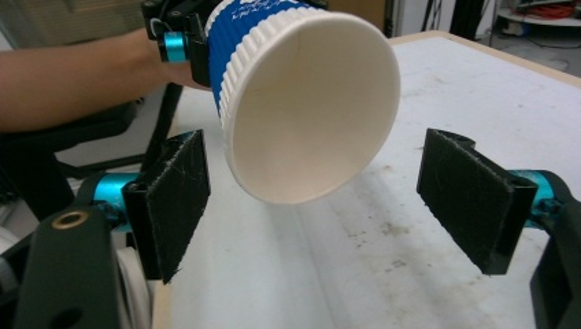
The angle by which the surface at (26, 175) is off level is 81 deg.
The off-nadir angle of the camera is 52 deg.
